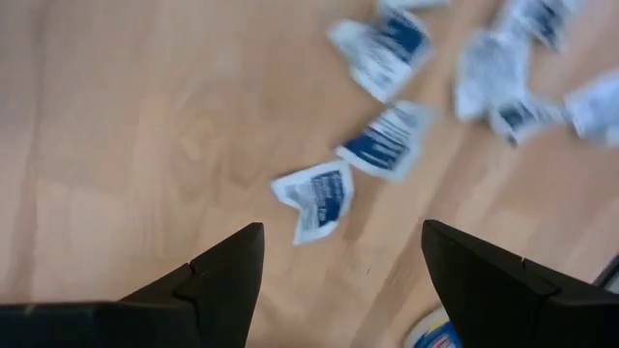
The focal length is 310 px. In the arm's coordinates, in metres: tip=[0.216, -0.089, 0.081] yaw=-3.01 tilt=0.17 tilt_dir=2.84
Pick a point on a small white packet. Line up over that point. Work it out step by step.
Small white packet: pixel (314, 189)
Spot straight below the gripper: (308, 152)
Error right in the image ≈ 0.004 m
Error up in the image ≈ -0.025 m
Image right, in the arm's axes = (cos(yaw), sin(yaw)) = (cos(-3.01), sin(-3.01)) = (-0.991, -0.131)
Image up, in the arm's axes = (-sin(yaw), cos(yaw)) = (0.131, -0.991)
Move = error right × image right + error up × image up = 0.004 × (-0.991, -0.131) + (-0.025) × (0.131, -0.991) = (-0.007, 0.024) m
New position = tip + move = (0.216, -0.089) + (-0.007, 0.024) = (0.209, -0.065) m
Distance to move = √((-0.007)² + 0.024²) = 0.025 m
Lined up already (within 0.02 m)? 0.025 ≥ 0.02, so no
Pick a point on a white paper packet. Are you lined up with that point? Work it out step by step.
White paper packet: pixel (592, 102)
Spot straight below the gripper: (308, 152)
Error right in the image ≈ 0.177 m
Error up in the image ≈ 0.025 m
Image right, in the arm's axes = (cos(yaw), sin(yaw)) = (cos(-3.01), sin(-3.01)) = (-0.991, -0.131)
Image up, in the arm's axes = (-sin(yaw), cos(yaw)) = (0.131, -0.991)
Move = error right × image right + error up × image up = 0.177 × (-0.991, -0.131) + 0.025 × (0.131, -0.991) = (-0.172, -0.048) m
New position = tip + move = (0.216, -0.089) + (-0.172, -0.048) = (0.044, -0.137) m
Distance to move = √((-0.172)² + (-0.048)²) = 0.179 m
Lined up (within 0.02 m)? 0.179 ≥ 0.02, so no
